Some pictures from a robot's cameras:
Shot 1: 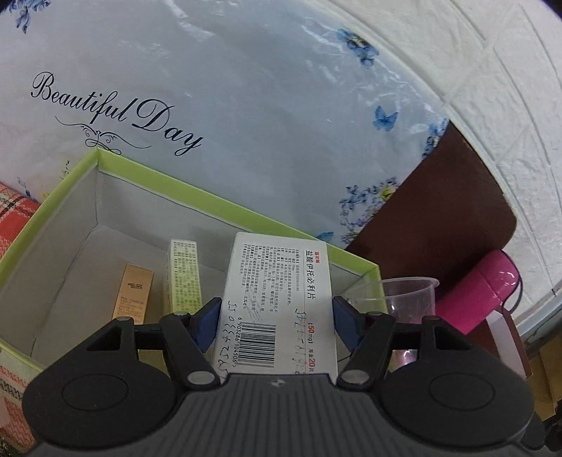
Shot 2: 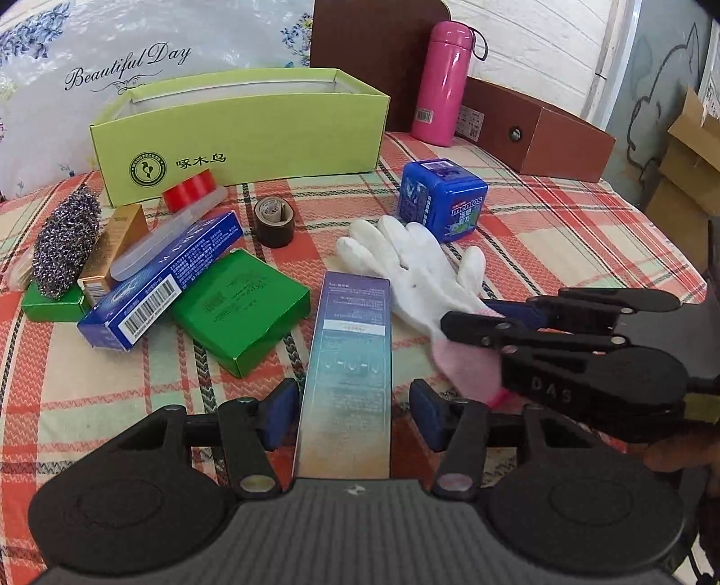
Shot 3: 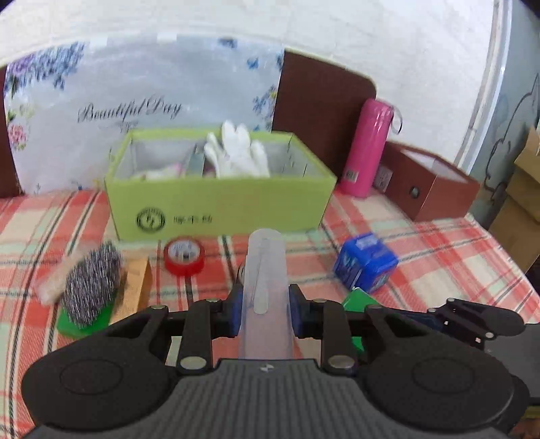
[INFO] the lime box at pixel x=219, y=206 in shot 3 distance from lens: 0.29 meters
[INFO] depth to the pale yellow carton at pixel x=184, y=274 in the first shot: 0.17 meters
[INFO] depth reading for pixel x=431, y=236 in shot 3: 0.43 meters
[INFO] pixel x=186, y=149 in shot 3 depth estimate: 0.38 meters
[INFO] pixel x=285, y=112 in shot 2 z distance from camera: 0.26 meters
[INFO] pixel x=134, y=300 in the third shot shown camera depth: 0.20 meters
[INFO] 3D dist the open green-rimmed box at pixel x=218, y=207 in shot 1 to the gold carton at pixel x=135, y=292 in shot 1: 0.09 meters
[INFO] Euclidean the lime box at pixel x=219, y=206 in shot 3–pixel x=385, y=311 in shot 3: 0.23 meters
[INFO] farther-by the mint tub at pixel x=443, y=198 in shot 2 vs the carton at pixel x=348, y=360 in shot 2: 0.10 meters
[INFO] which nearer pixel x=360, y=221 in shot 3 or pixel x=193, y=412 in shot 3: pixel x=193, y=412 in shot 3
